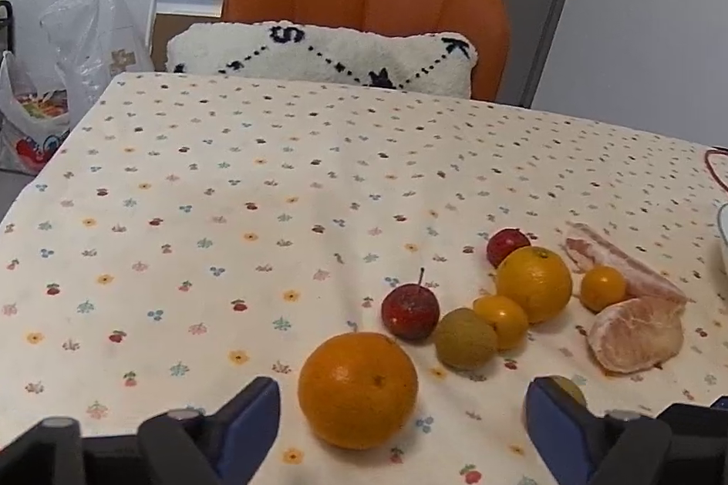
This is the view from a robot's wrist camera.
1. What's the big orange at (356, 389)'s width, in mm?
About 43 mm, judging by the image.
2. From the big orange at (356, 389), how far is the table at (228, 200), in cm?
roughly 17.7 cm
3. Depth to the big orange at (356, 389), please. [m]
Its depth is about 0.188 m.
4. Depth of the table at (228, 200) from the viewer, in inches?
About 12.7 in from the camera.
